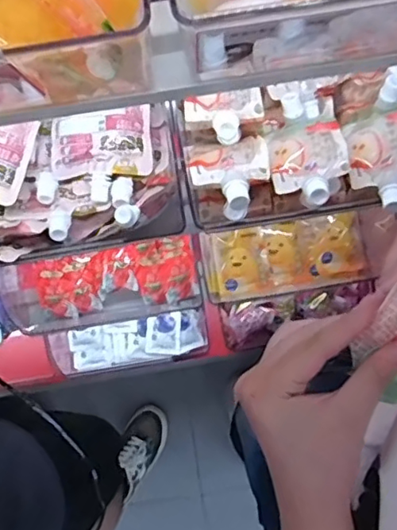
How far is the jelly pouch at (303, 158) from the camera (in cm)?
47.8
